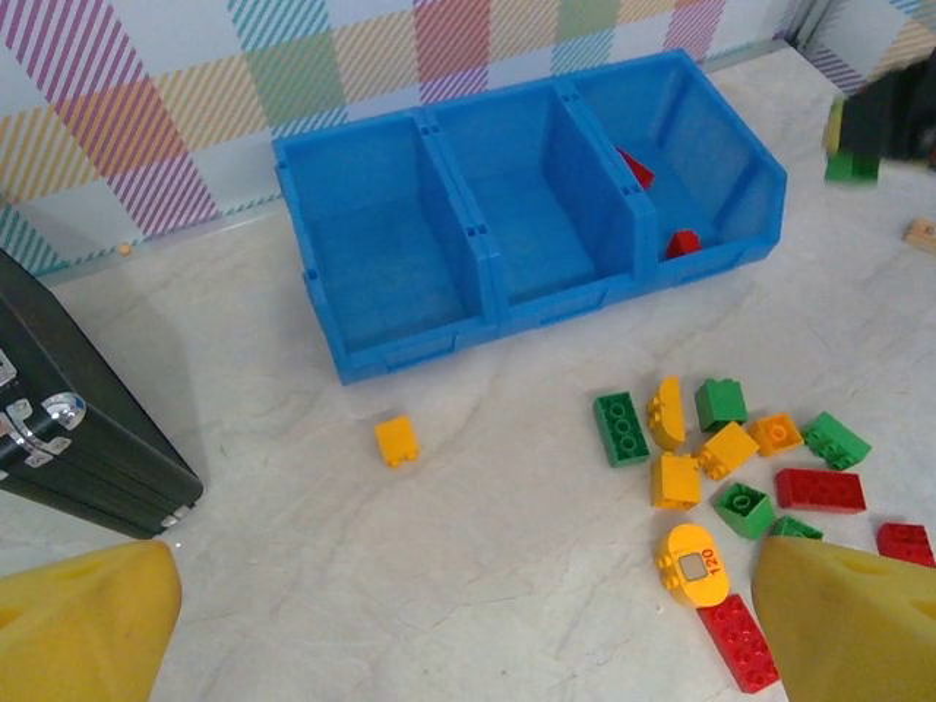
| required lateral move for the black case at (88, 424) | left |
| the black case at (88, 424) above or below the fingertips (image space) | above |
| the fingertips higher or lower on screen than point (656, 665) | higher |
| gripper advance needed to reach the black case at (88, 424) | 21.5 centimetres |
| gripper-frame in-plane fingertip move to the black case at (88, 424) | 21.9 centimetres left, 11.3 centimetres down |
